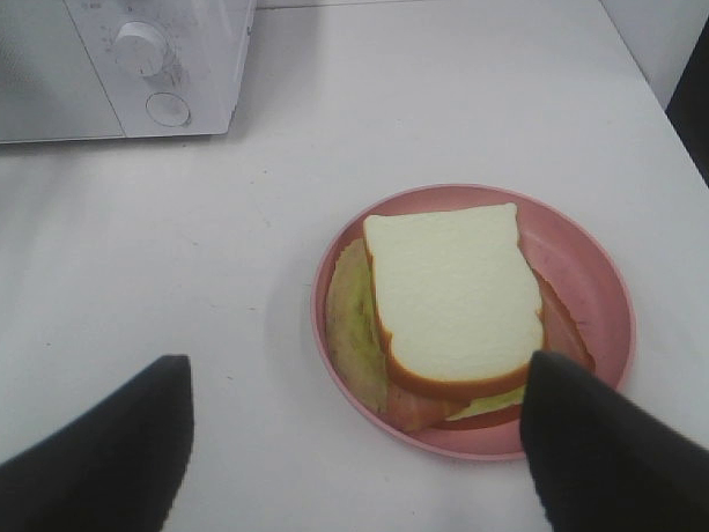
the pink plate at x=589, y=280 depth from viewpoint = 41.0 centimeters
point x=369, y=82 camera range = 58.7 centimeters
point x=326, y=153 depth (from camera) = 52.4 centimeters
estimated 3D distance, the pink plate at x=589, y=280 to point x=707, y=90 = 29.5 centimeters
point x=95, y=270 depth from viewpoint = 45.4 centimeters
